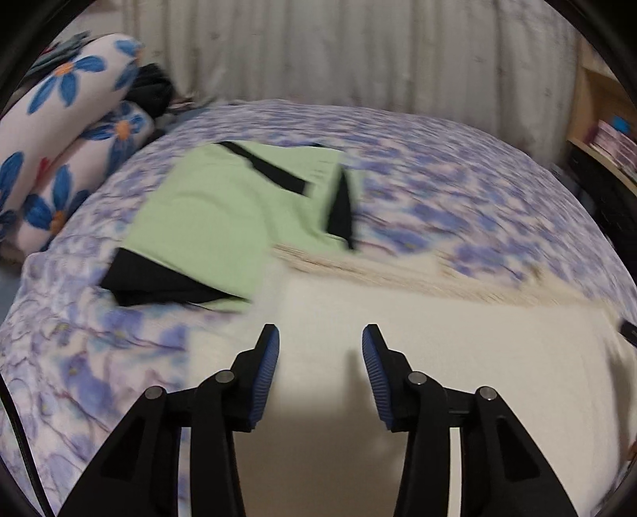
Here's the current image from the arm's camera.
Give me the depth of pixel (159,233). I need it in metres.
about 0.216 metres
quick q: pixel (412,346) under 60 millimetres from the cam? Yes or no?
no
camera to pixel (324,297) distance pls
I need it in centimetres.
about 18.1 centimetres
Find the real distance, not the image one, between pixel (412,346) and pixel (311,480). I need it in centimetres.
about 11.0 centimetres
